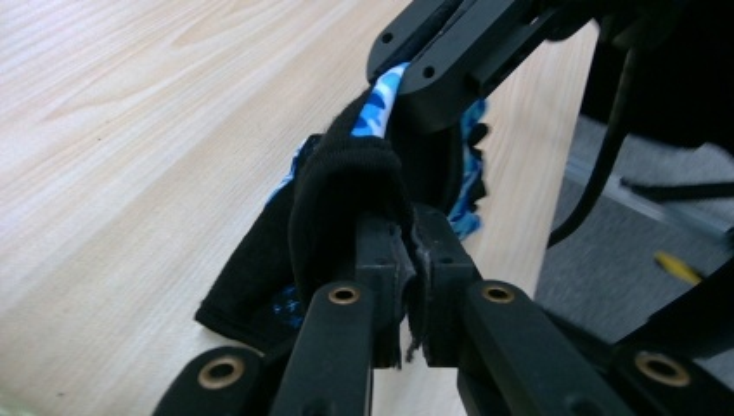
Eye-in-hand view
Q: Distance, point column 61, row 396 to point column 433, row 345 (cm)? Answer in a sentence.
A: From point column 61, row 396 to point column 433, row 345 it is 13.6 centimeters.
Q: Distance, point column 250, row 118 to point column 286, row 172 (cm)? Answer in a sentence.
A: From point column 250, row 118 to point column 286, row 172 it is 4.4 centimeters.
Q: Distance, point column 180, row 115 to point column 257, row 77 (cm)? Answer in a sentence.
A: From point column 180, row 115 to point column 257, row 77 it is 5.5 centimeters.
Q: the camera and point column 61, row 396 more than 20 centimeters apart? True or false?
A: false
Q: Camera-to-point column 180, row 115 range (cm)? Answer in a sentence.
A: Measured from the camera, point column 180, row 115 is 20.9 centimeters away.
Q: In this picture, how far from the camera is point column 286, row 172 (cm)? Answer in a sentence.
A: Point column 286, row 172 lies at roughly 20.1 centimeters from the camera.
